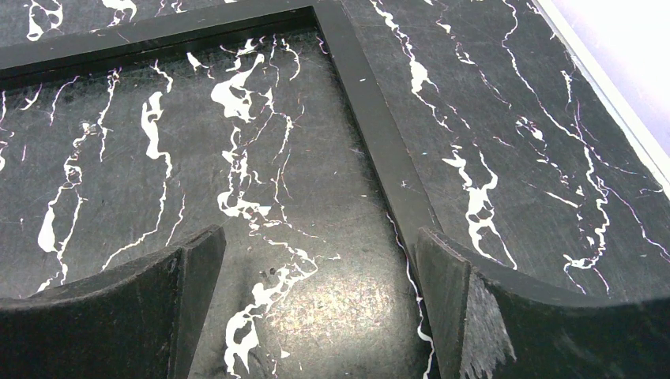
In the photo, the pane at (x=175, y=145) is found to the left of the gripper.
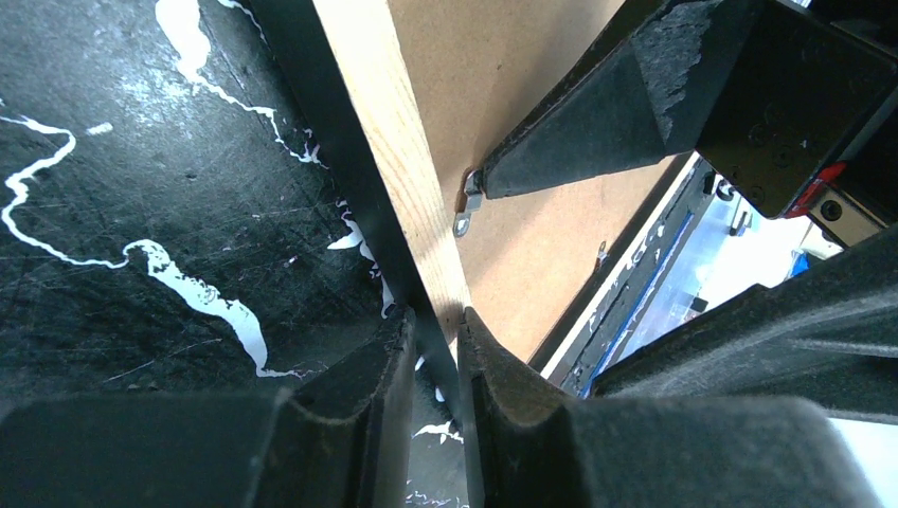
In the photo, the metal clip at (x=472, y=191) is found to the right of the gripper.
